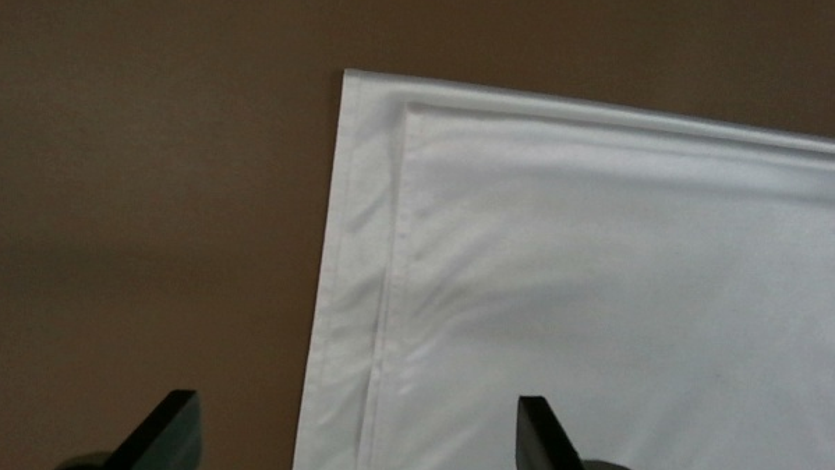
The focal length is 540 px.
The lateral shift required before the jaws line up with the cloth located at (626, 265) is 0.17 m right.
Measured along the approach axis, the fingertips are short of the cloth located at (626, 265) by 0.20 m.
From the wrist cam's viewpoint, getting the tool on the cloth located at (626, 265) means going up.
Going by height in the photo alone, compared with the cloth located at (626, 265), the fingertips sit lower.
